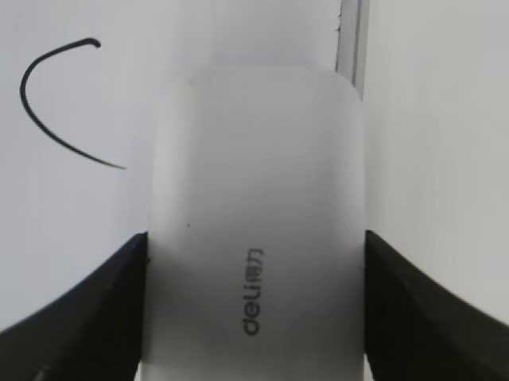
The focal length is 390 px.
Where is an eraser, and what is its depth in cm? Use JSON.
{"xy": [254, 159], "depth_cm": 10.7}
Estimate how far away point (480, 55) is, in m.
0.27
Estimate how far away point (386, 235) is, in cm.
25.0
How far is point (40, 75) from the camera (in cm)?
24.0
